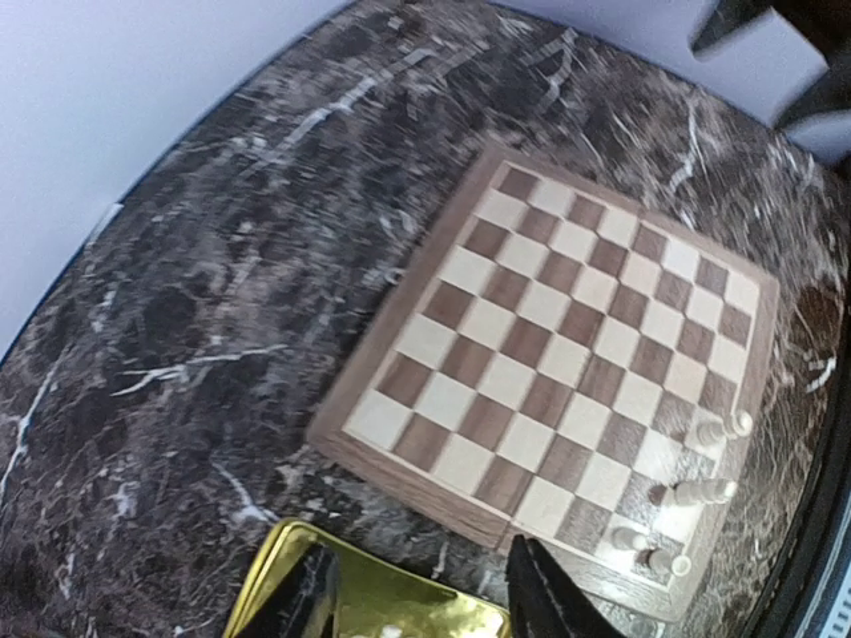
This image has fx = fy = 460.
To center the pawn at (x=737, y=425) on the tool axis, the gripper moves 19.2 cm to the right and 6.2 cm down.
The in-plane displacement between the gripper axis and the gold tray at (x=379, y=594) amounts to 2.6 cm to the left and 18.7 cm down.
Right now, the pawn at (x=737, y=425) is 23.4 cm from the gripper tips.
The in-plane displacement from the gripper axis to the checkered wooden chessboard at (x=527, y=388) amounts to 7.0 cm to the right and 7.1 cm down.
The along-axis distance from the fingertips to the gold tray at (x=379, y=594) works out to 10.7 cm.
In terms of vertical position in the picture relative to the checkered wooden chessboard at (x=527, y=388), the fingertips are further down.
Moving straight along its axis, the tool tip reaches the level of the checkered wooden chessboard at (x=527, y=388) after 18.5 cm.
